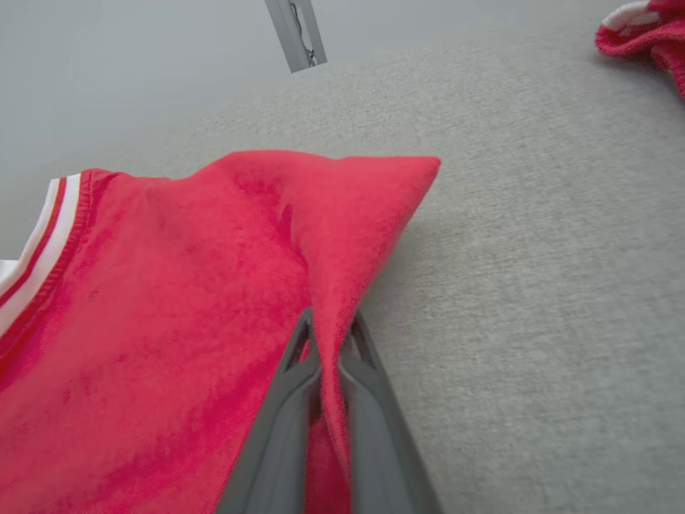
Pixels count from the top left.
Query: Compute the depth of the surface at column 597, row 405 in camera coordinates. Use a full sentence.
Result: From where the picture was taken, the surface at column 597, row 405 is about 100 millimetres away.
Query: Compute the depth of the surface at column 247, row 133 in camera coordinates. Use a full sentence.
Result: From where the picture was taken, the surface at column 247, row 133 is about 263 millimetres away.
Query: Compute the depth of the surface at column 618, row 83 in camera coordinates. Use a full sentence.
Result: From where the picture was taken, the surface at column 618, row 83 is about 193 millimetres away.
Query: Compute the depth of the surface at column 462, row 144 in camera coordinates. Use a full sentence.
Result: From where the picture was taken, the surface at column 462, row 144 is about 187 millimetres away.
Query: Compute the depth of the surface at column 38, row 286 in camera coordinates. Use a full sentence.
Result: From where the picture was taken, the surface at column 38, row 286 is about 175 millimetres away.
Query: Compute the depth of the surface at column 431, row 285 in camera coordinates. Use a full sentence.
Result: From where the picture was taken, the surface at column 431, row 285 is about 137 millimetres away.
